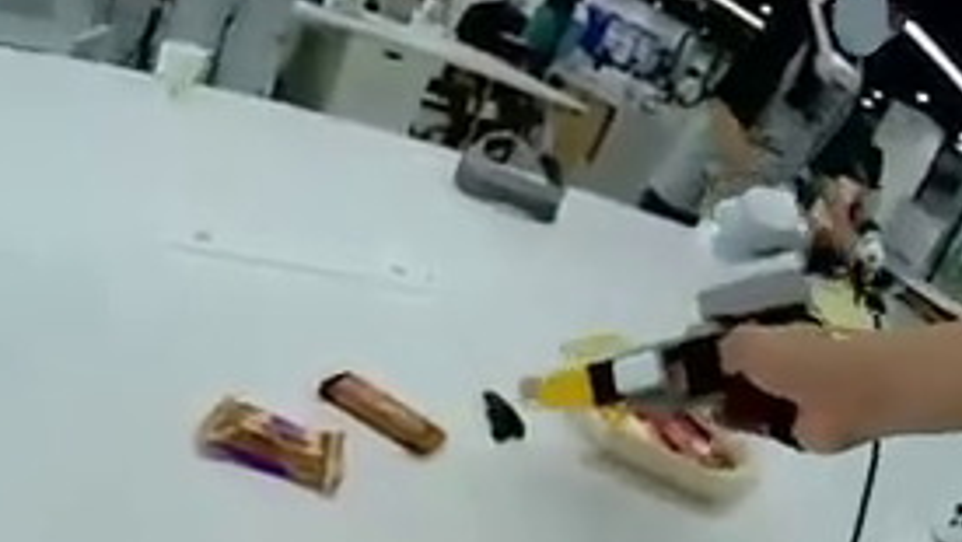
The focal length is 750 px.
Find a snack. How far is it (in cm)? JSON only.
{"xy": [236, 431], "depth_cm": 40.0}
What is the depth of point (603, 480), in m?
0.539
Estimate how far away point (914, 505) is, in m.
0.788
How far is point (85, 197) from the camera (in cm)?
56.8
